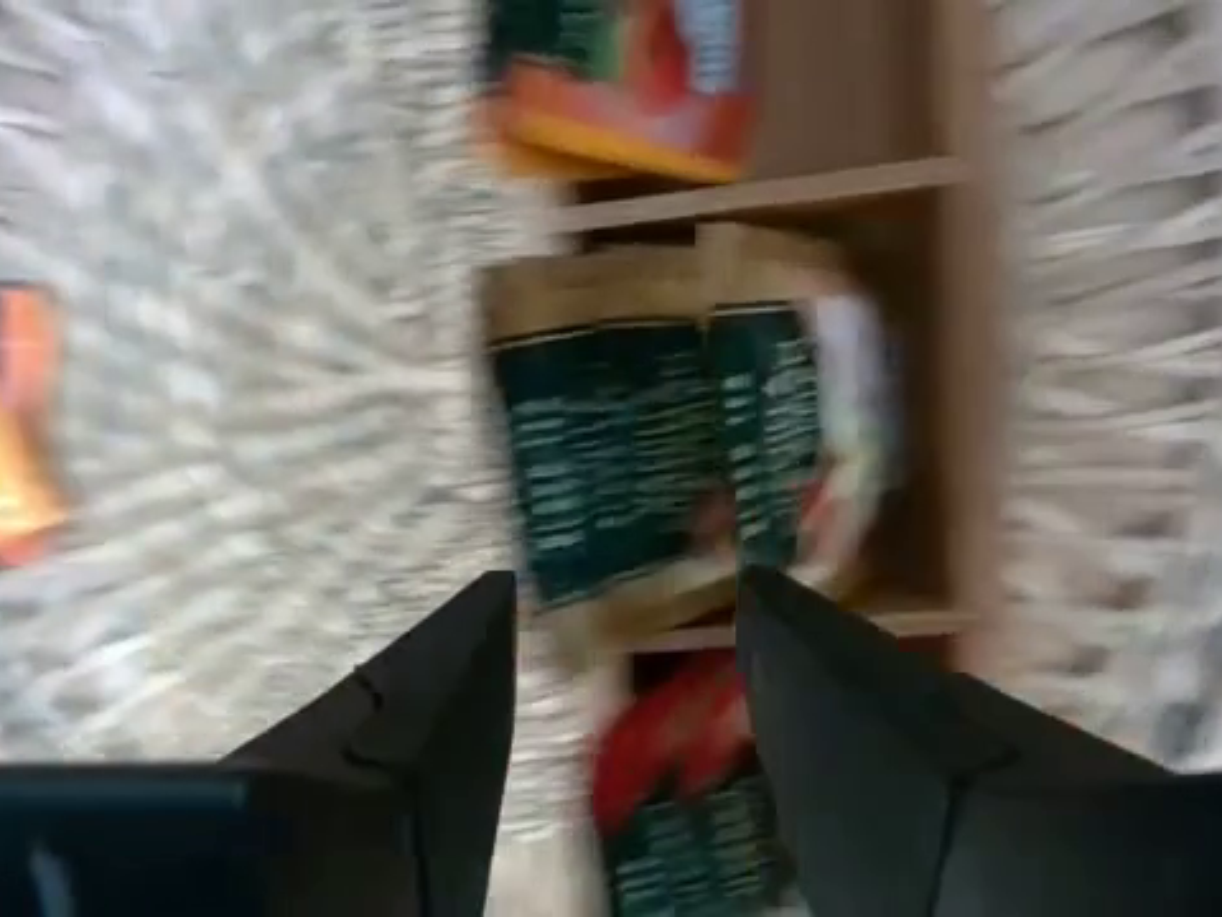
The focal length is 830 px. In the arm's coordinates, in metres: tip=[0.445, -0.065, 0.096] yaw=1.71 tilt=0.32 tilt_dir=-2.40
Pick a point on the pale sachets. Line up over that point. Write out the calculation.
Pale sachets: at (627, 447)
Going straight down, the gripper lands at: (651, 564)
Error right in the image ≈ -0.003 m
Error up in the image ≈ 0.020 m
Image right, in the arm's axes = (cos(yaw), sin(yaw)) = (cos(1.71), sin(1.71)) = (-0.139, 0.990)
Image up, in the arm's axes = (-sin(yaw), cos(yaw)) = (-0.990, -0.139)
Move = error right × image right + error up × image up = -0.003 × (-0.139, 0.990) + 0.020 × (-0.990, -0.139) = (-0.019, -0.006) m
Goal = tip + move = (0.445, -0.065) + (-0.019, -0.006) = (0.426, -0.071) m
Length of the move = √((-0.019)² + (-0.006)²) = 0.01992 m
Lined up to begin with (within 0.02 m)? 0.01992 < 0.02, so yes
